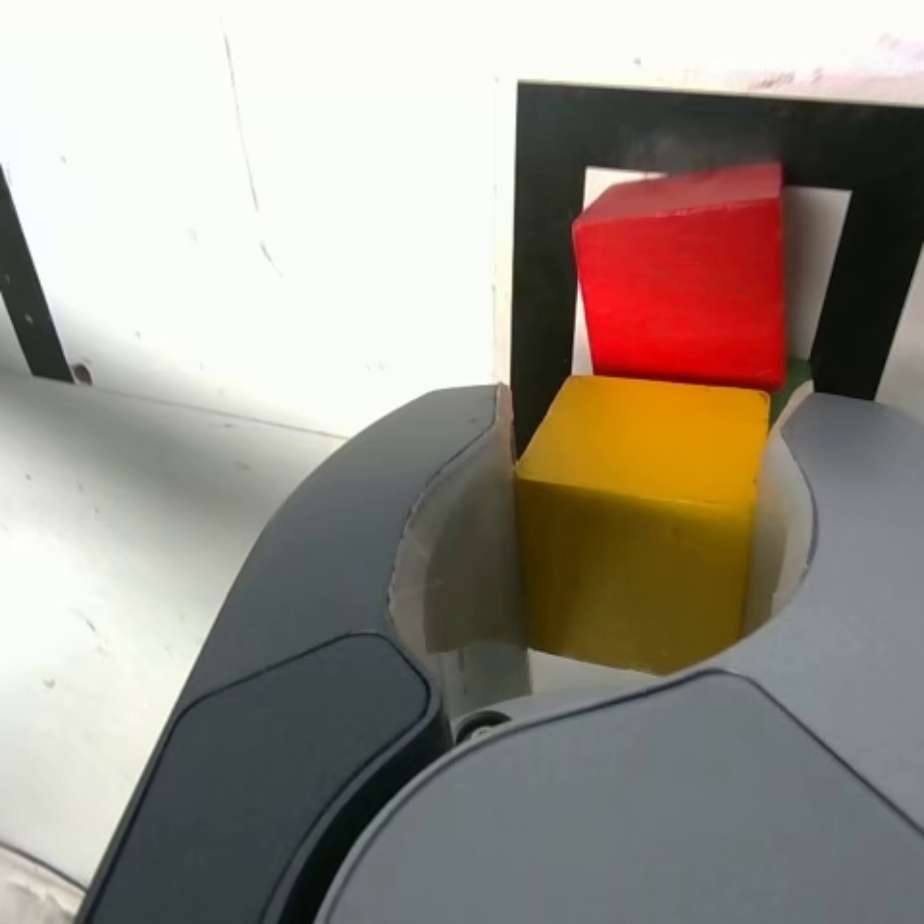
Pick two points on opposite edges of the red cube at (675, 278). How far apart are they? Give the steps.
Real size ≈ 3.9 cm
Edge pixels: (581, 281), (781, 276)
Apparent size = sqrt((781 - 581)^2 + (281 - 276)^2) = 200 px
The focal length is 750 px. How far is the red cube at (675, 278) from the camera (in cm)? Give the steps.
Depth = focal length * real size / apparent size = 750 * 3.9 / 200 = 14.6 cm
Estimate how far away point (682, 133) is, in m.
0.173
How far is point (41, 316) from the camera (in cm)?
26.4
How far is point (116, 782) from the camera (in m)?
0.441
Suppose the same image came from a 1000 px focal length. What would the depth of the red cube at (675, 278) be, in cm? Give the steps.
Depth = focal length * real size / apparent size = 1000 * 3.9 / 200 = 19.5 cm
